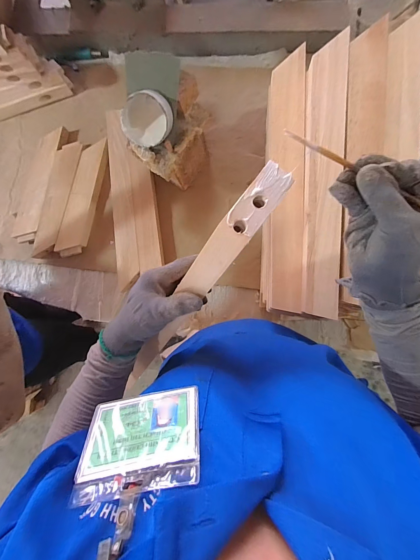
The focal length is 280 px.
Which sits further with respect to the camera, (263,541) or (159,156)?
(159,156)

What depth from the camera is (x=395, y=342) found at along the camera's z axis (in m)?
0.29

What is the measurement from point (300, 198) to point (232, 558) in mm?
428

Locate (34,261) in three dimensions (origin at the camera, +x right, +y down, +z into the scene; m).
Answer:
(-0.453, -0.048, 0.713)

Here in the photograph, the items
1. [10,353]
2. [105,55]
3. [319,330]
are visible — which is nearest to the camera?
[10,353]

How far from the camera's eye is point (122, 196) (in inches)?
25.73

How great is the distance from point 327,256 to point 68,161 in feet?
2.08

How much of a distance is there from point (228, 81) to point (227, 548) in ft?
2.66

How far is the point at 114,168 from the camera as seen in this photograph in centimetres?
66.7

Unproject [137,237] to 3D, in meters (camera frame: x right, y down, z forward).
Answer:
(-0.170, -0.099, 0.649)

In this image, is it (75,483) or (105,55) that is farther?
(105,55)

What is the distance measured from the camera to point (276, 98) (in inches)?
18.30

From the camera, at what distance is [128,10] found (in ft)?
2.19

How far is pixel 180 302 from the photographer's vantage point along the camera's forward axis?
0.28 metres

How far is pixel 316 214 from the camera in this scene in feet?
1.35

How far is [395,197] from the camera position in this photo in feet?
0.74

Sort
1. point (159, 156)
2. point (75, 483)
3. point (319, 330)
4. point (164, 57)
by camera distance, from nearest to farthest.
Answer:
point (75, 483)
point (164, 57)
point (159, 156)
point (319, 330)

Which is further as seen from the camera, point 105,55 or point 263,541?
point 105,55

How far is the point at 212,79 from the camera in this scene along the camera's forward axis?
2.163 feet

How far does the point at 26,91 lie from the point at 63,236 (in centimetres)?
37.6

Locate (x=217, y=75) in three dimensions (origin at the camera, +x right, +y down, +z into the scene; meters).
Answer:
(0.018, -0.489, 0.661)

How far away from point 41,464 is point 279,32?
0.89 m

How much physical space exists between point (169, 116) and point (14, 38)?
0.41 m
